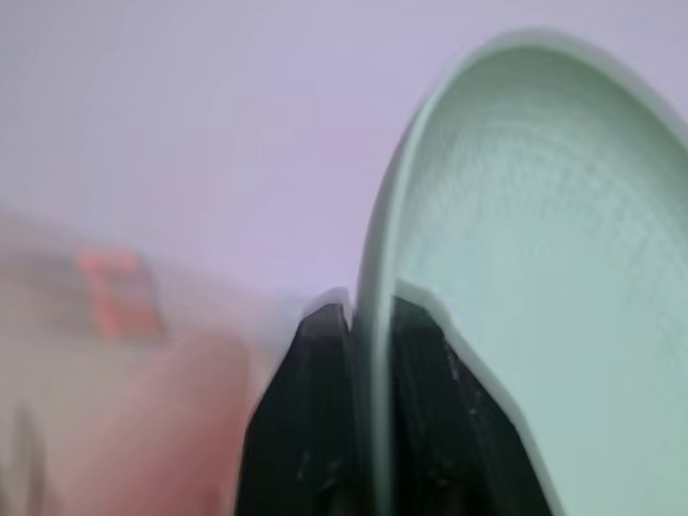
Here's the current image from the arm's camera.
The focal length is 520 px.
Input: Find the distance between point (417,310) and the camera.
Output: About 0.077 metres from the camera.
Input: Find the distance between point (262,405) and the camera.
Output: About 0.064 metres from the camera.
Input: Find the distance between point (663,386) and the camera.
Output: About 0.172 metres from the camera.
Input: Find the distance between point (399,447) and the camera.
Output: About 0.063 metres from the camera.
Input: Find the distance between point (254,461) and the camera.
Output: About 0.059 metres from the camera.
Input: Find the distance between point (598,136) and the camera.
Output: About 0.169 metres from the camera.
